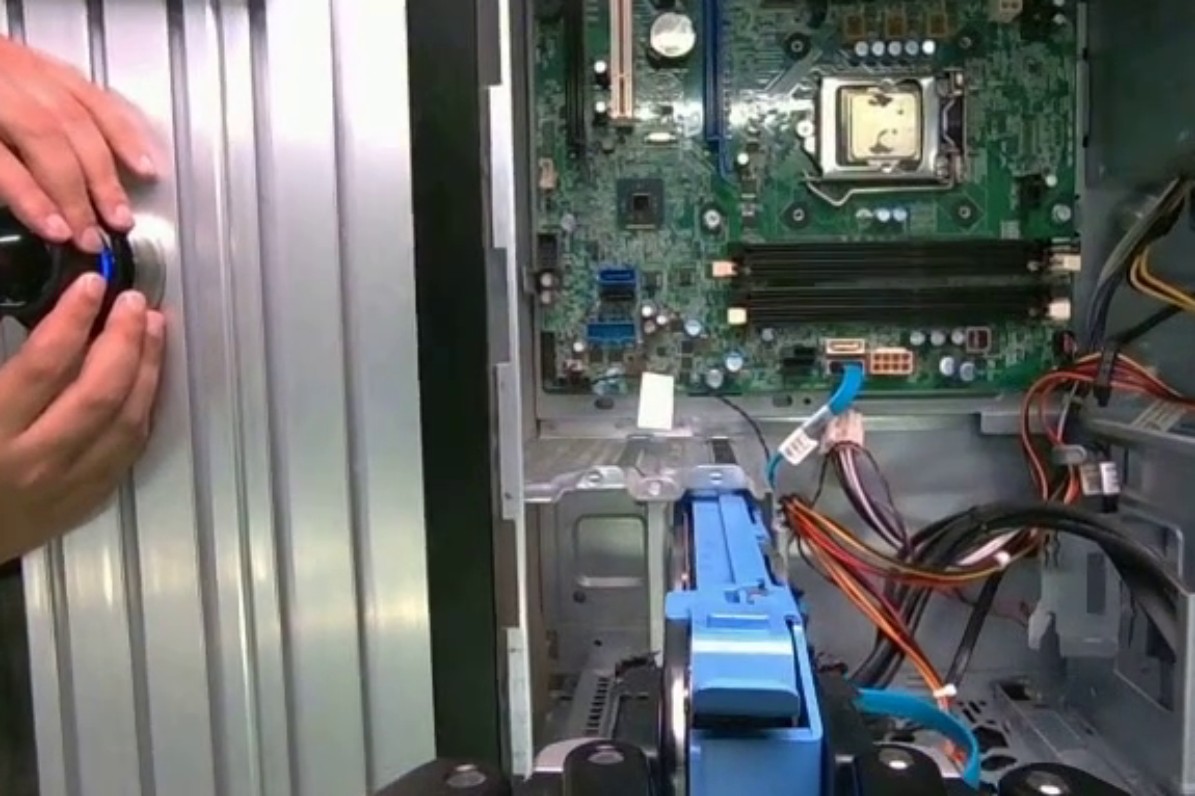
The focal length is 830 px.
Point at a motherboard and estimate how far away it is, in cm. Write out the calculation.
Position in the image: (805, 84)
Endpoints: (535, 138), (1077, 138)
Size in the image = 1077 − 535 = 542 px
Physical size ≈ 24.5 cm
Depth = focal length × physical size / size in the image = 830 × 24.5 / 542 = 37.5 cm
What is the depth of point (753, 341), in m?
0.38
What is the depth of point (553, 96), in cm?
37.2
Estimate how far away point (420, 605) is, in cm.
40.8
